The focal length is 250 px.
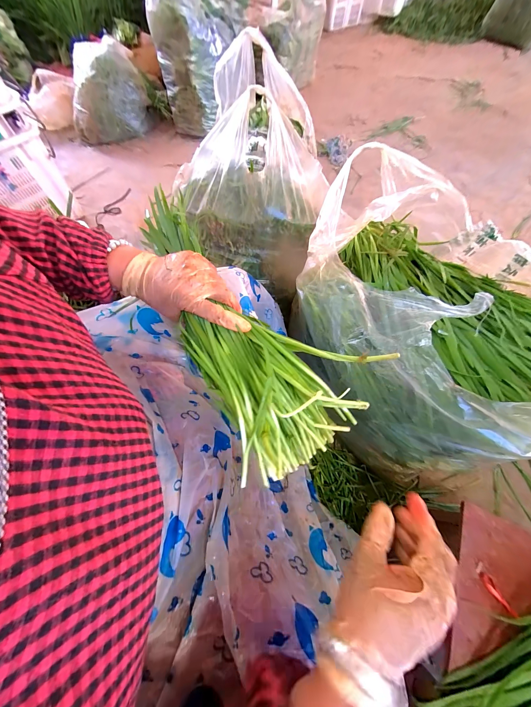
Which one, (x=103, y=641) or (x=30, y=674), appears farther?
(x=103, y=641)

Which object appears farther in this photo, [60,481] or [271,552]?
[271,552]

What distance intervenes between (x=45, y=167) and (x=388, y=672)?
166.9cm

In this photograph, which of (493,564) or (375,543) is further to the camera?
(493,564)

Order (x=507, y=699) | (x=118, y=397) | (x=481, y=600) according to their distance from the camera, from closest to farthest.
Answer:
(x=118, y=397) < (x=507, y=699) < (x=481, y=600)

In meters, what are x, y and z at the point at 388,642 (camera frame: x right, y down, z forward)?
(0.090, 0.211, 0.185)

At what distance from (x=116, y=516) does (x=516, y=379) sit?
1.713 ft

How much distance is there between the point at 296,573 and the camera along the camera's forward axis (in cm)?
33.9

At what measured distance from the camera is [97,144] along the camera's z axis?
162.0 cm

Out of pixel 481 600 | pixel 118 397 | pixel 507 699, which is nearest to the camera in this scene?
pixel 118 397

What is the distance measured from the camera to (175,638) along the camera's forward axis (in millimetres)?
266

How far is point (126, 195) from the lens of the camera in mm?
1384

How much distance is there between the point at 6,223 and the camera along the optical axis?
0.901 feet

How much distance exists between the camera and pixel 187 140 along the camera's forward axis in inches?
65.09

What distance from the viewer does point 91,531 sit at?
0.16 m

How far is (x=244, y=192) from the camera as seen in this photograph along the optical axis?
1.780ft

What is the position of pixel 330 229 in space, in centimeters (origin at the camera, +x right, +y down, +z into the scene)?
(13.2, -25.1, 51.2)

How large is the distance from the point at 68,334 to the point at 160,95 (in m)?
2.12

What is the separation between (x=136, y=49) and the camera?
5.103ft

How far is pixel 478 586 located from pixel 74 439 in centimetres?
57.4

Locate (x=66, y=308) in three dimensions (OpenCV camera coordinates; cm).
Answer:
(-19.2, -4.4, 24.4)

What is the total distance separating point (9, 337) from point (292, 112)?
85.9cm

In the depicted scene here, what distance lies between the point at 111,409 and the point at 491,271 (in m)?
0.78
